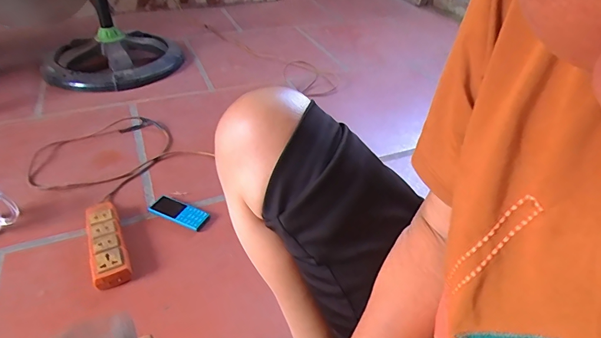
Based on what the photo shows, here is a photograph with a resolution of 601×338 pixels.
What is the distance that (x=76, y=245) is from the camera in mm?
753

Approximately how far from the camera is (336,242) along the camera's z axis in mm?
341

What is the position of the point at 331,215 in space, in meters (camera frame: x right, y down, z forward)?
(0.027, 0.040, 0.337)

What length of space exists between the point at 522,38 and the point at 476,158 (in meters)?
0.069

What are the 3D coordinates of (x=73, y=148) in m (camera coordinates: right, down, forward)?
(-0.601, -0.055, 1.004)

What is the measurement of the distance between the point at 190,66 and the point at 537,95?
1383mm

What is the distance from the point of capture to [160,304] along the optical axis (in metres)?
0.647

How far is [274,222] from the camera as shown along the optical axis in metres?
0.345

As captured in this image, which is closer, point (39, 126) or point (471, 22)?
point (471, 22)

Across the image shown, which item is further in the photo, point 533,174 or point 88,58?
point 88,58

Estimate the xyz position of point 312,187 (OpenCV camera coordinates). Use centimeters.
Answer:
(1.0, 1.6, 33.0)

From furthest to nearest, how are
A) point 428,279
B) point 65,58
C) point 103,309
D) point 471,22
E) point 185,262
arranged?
point 65,58
point 185,262
point 103,309
point 428,279
point 471,22

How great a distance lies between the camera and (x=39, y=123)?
108.3 centimetres

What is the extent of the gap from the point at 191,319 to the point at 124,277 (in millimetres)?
155

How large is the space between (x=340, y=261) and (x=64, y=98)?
120.9 cm

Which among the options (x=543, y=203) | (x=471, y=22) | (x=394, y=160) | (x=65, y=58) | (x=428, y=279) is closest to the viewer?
(x=543, y=203)

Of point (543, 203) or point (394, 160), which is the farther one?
point (394, 160)

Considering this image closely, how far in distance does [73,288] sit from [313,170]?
567 millimetres

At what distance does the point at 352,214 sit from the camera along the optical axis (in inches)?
13.56

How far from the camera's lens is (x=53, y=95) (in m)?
1.215

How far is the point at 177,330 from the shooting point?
24.07 inches

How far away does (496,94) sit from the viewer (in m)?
0.221

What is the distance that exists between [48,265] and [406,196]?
68.1cm
